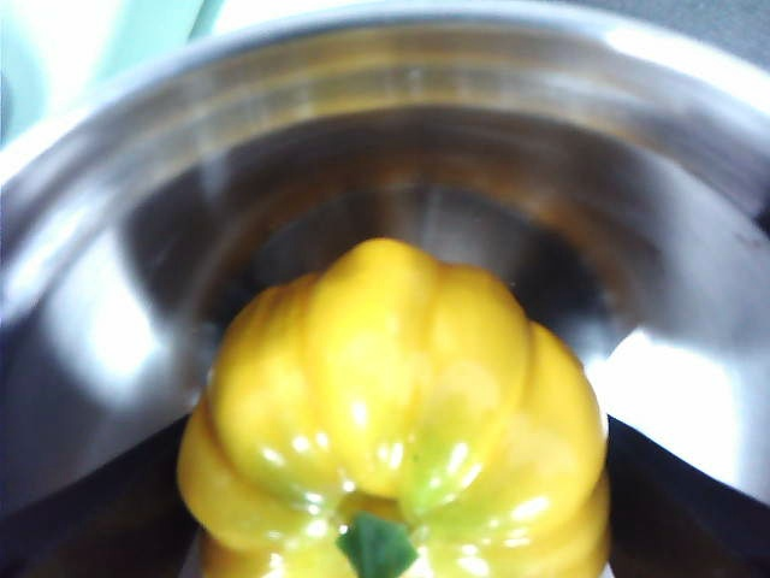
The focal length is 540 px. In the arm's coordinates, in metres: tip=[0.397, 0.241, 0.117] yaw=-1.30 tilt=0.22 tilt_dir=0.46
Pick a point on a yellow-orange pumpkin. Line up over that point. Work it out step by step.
Yellow-orange pumpkin: at (385, 363)
Where the gripper would land: (398, 417)
Error right in the image ≈ -0.001 m
Error up in the image ≈ 0.027 m
Image right, in the arm's axes = (cos(yaw), sin(yaw)) = (cos(-1.30), sin(-1.30)) = (0.267, -0.964)
Image up, in the arm's axes = (-sin(yaw), cos(yaw)) = (0.964, 0.267)
Move = error right * image right + error up * image up = -0.001 * (0.267, -0.964) + 0.027 * (0.964, 0.267) = (0.026, 0.008) m
New position = tip + move = (0.397, 0.241) + (0.026, 0.008) = (0.423, 0.249) m
Length of the move = sqrt(0.026^2 + 0.008^2) = 0.027 m
Lined up to begin with (within 0.02 m)? 0.027 >= 0.02, so no
